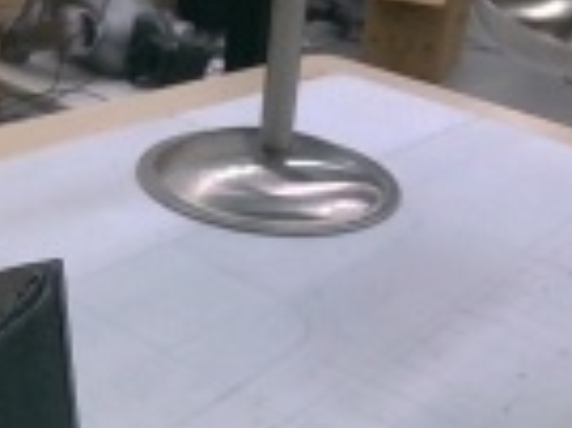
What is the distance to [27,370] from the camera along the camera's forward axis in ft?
0.285

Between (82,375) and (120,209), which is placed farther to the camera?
(120,209)

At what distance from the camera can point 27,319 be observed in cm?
8.8

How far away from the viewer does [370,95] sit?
0.703 m

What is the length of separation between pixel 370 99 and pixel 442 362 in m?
0.359

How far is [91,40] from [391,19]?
102.8 cm

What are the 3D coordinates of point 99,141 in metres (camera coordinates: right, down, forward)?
(-0.110, -0.042, 0.552)

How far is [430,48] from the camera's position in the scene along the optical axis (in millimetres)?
3024

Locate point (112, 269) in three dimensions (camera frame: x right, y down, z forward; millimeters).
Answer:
(-77, 25, 411)

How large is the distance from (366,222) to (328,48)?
2.833 meters

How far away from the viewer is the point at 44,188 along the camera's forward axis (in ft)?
1.588

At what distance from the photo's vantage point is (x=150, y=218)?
465 millimetres

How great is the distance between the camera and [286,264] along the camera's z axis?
43.2 centimetres

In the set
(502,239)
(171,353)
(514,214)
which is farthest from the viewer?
(514,214)

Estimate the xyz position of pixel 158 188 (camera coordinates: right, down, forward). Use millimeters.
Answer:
(-66, -13, 491)

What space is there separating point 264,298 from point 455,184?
0.650 ft

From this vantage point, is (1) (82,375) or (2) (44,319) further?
(1) (82,375)

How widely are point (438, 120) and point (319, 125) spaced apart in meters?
0.099

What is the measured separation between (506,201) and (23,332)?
47.9cm

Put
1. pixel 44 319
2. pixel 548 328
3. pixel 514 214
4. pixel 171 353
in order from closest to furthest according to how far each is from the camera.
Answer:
pixel 44 319
pixel 171 353
pixel 548 328
pixel 514 214

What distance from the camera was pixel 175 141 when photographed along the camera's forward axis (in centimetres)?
54.6

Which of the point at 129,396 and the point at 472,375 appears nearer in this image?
the point at 129,396

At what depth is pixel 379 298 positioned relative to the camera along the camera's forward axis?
412 millimetres
